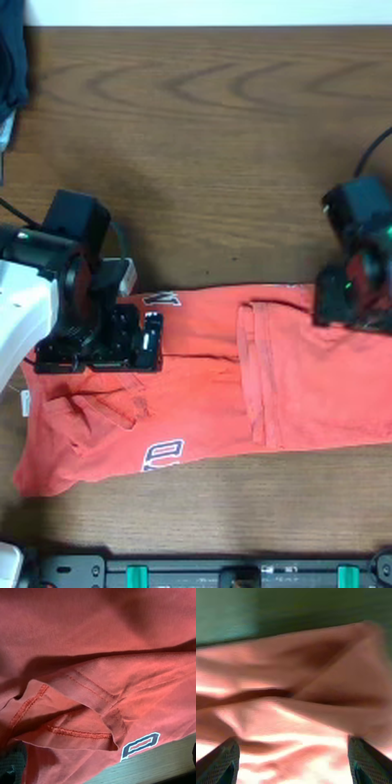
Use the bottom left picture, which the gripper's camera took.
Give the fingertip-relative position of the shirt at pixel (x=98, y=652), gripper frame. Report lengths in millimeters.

For the tool tip to get to the shirt at pixel (x=98, y=652), move it 8 millimetres left, 38 millimetres up and 53 millimetres forward.

